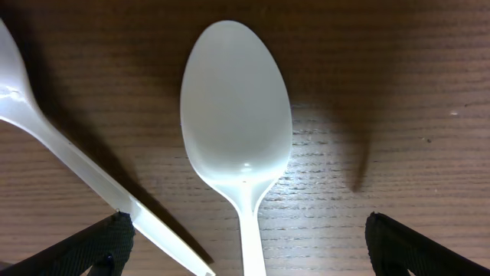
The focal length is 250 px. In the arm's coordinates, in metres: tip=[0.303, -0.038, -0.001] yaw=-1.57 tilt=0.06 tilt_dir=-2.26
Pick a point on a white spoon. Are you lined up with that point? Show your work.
White spoon: at (238, 131)
Where the gripper would land: (243, 209)
Offset right in the picture ~ -0.002 m
Offset up in the picture ~ 0.036 m
Picture right, in the arm's axes = (cos(yaw), sin(yaw)) = (cos(-1.57), sin(-1.57)) = (0.001, -1.000)
Picture up, in the arm's axes = (-sin(yaw), cos(yaw)) = (1.000, 0.001)
Move = offset right * picture right + offset up * picture up = -0.002 * (0.001, -1.000) + 0.036 * (1.000, 0.001) = (0.036, 0.002) m
Target = tip + move = (0.303, -0.038) + (0.036, 0.002) = (0.339, -0.036) m
Distance to move = sqrt(0.036**2 + 0.002**2) = 0.036 m
Lined up (within 0.02 m)? 0.036 >= 0.02, so no
